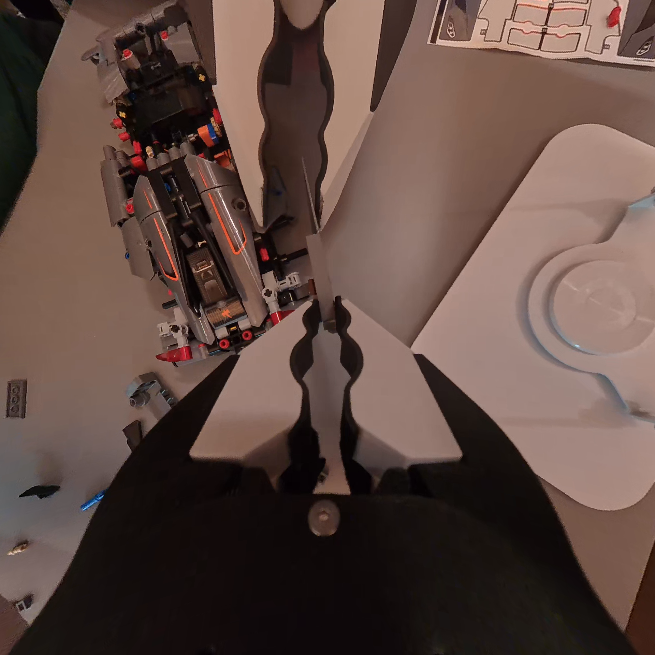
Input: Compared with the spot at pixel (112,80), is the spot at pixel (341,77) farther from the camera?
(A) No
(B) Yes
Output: (A) No
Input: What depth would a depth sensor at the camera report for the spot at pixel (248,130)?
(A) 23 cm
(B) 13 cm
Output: (B) 13 cm
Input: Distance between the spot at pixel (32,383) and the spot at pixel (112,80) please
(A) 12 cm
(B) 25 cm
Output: (B) 25 cm
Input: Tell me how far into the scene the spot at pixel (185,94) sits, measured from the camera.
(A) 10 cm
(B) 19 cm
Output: (B) 19 cm
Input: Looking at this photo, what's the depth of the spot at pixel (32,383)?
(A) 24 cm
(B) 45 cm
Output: (A) 24 cm
